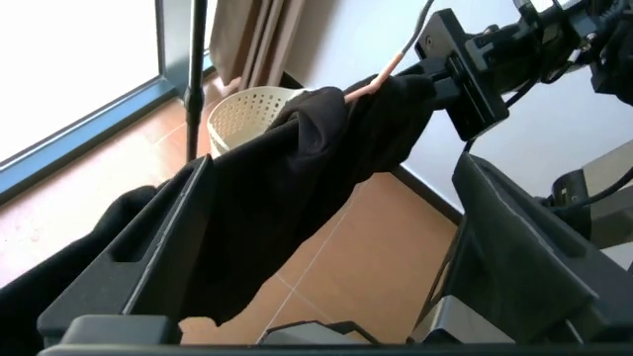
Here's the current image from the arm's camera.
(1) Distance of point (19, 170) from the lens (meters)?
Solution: 1.085 meters
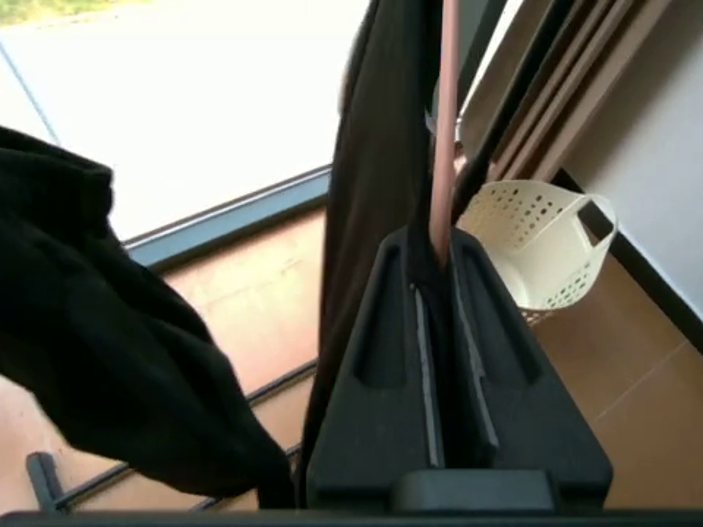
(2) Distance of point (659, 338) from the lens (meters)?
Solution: 1.382 meters
